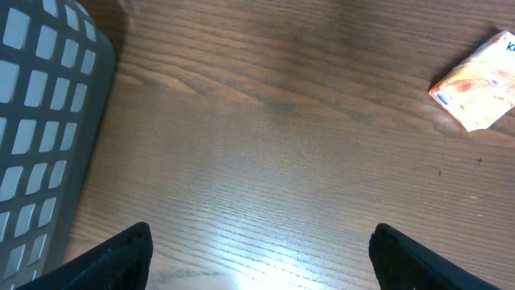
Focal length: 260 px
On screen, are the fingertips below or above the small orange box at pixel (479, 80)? below
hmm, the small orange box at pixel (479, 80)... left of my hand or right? right
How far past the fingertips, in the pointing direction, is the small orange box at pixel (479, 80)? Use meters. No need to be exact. 0.16m
